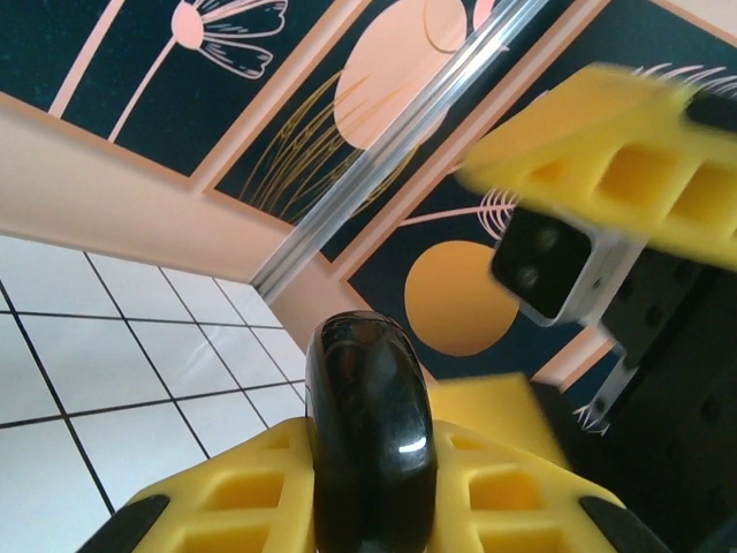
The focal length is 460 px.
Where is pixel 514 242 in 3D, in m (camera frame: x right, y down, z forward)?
(0.064, -0.016, 0.197)

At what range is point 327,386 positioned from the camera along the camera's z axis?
2.91 inches

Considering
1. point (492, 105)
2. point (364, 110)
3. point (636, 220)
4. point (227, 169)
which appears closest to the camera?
point (636, 220)

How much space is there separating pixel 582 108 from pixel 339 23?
523 mm

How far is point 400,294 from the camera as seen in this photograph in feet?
2.413

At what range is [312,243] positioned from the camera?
784mm

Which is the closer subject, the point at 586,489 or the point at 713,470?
the point at 586,489

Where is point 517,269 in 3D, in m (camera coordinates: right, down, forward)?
(0.064, -0.004, 0.193)

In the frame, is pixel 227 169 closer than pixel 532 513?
No

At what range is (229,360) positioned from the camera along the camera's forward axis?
527 millimetres

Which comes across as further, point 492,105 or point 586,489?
point 492,105

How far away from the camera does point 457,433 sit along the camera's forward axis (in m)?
0.082

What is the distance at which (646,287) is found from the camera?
14.3 centimetres

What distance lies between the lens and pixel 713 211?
0.256 feet

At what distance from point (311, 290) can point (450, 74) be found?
1.386 ft

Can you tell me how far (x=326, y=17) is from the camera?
0.512m

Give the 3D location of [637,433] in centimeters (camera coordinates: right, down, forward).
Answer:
(8.2, 4.7, 13.6)

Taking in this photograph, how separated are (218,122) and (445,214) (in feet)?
1.212

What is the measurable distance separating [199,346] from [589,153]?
19.26 inches

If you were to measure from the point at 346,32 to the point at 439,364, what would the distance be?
0.473m

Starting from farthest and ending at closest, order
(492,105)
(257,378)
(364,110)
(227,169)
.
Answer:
(492,105) > (364,110) > (227,169) > (257,378)

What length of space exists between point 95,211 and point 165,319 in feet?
0.458

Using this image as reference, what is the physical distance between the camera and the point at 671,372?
0.424ft
